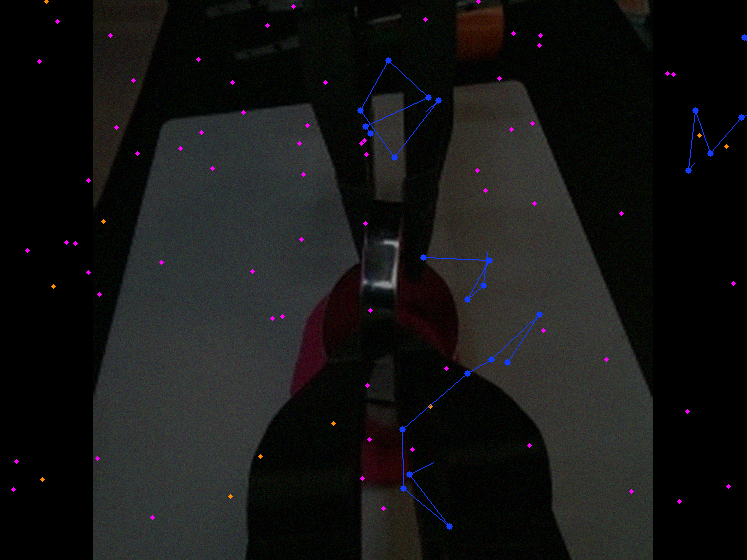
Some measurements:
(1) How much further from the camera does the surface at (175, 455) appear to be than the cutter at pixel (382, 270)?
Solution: Roughly 57 mm.
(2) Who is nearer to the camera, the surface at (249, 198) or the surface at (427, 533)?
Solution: The surface at (427, 533) is closest.
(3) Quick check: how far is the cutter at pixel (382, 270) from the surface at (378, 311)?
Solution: Roughly 9 mm in a straight line.
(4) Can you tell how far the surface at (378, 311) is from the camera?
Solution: About 110 mm.
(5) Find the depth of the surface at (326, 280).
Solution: I'd say 204 mm.
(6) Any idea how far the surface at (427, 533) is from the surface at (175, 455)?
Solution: It comes to 119 mm.
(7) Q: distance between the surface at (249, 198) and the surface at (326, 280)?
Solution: The distance is about 67 mm.
